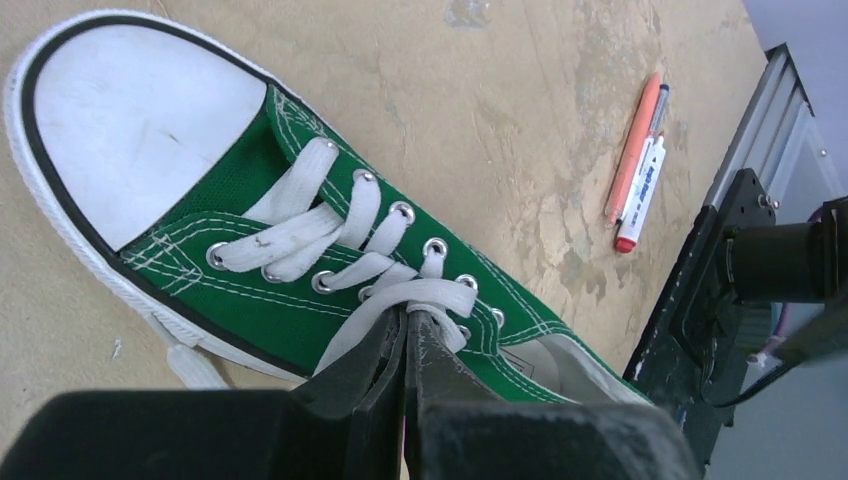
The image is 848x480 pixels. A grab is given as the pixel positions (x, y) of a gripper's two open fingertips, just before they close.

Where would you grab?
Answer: [[604, 144], [659, 195]]

